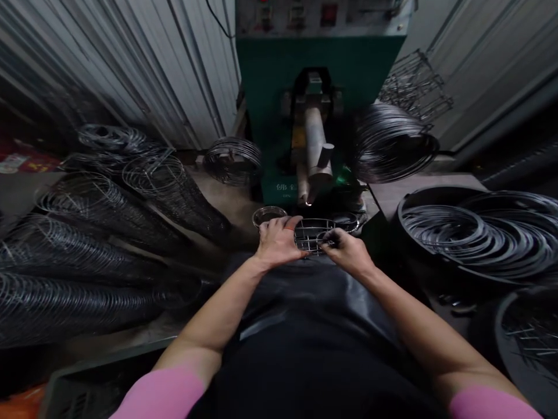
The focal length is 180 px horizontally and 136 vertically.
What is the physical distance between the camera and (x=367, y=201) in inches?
50.35

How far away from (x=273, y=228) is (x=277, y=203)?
0.67 m

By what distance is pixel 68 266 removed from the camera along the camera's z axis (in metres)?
0.55

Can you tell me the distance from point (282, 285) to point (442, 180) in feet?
2.58

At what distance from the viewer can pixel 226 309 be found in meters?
0.29

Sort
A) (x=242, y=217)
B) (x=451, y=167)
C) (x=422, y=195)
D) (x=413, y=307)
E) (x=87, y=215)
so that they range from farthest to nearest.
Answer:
(x=451, y=167) > (x=242, y=217) > (x=422, y=195) > (x=87, y=215) > (x=413, y=307)

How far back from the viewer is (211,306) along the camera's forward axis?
290 mm

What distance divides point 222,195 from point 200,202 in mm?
562

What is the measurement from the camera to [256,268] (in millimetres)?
319

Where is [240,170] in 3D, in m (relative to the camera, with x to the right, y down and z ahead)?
(-0.129, -0.170, 0.615)

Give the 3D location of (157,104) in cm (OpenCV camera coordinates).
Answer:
(-68.8, -78.5, 104.0)

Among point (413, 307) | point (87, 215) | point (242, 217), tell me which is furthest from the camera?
point (242, 217)

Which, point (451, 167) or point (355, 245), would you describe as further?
point (451, 167)

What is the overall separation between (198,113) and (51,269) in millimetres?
1156

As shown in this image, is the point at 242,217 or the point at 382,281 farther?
the point at 242,217

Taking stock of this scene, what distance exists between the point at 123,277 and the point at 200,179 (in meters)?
0.98

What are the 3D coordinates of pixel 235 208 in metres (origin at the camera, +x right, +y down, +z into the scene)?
(-0.293, -0.010, 1.226)

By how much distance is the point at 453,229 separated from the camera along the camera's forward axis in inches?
23.40

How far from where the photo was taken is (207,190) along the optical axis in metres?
1.36

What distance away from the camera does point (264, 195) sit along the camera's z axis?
971mm

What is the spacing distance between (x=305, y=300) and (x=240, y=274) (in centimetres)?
21.6

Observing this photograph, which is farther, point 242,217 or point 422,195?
point 242,217

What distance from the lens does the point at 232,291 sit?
30.1 cm
